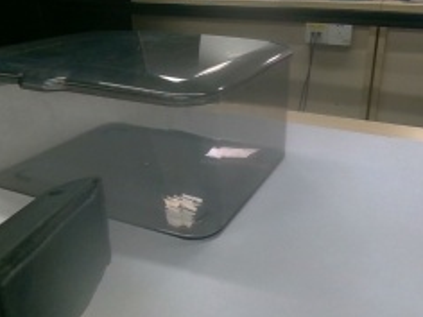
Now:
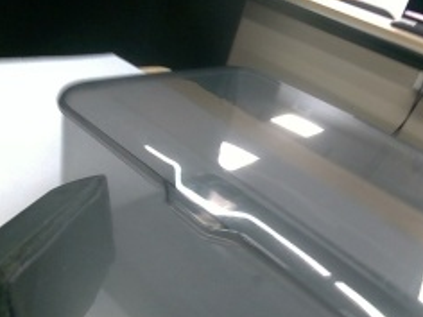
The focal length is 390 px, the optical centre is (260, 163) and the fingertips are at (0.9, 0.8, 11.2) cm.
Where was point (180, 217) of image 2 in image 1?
[34, 92]
